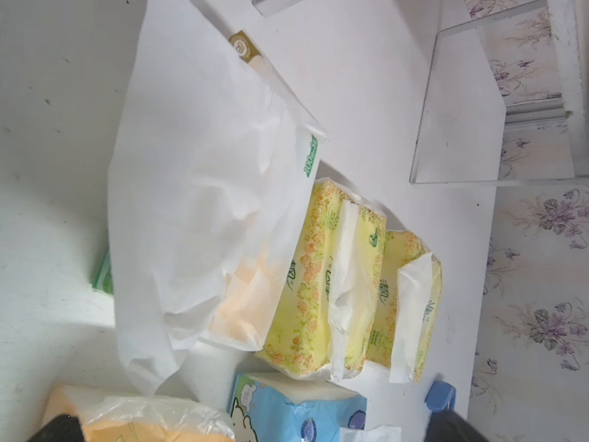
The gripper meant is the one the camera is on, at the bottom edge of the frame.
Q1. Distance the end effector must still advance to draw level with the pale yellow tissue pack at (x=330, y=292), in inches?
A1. 5.5 in.

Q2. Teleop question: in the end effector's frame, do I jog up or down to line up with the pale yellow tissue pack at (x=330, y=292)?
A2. Down.

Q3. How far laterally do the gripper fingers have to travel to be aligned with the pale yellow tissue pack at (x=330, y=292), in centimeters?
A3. Right: 5.0 cm.

